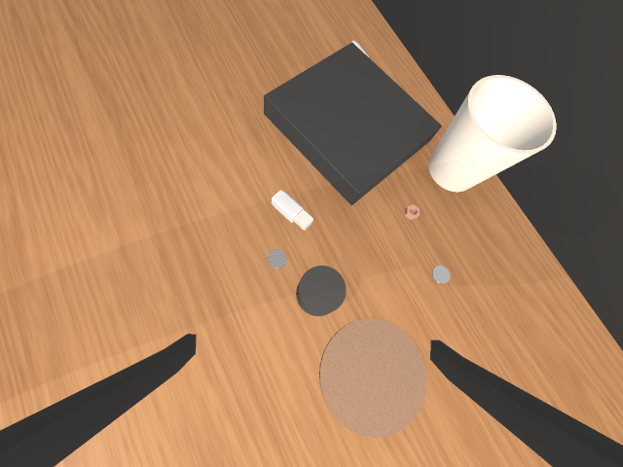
depth to the plug at x=291, y=209 = 305 mm
range to the coin at x=276, y=258 = 302 mm
Distance (the spot at x=202, y=178, the cup at x=502, y=121) = 298 mm
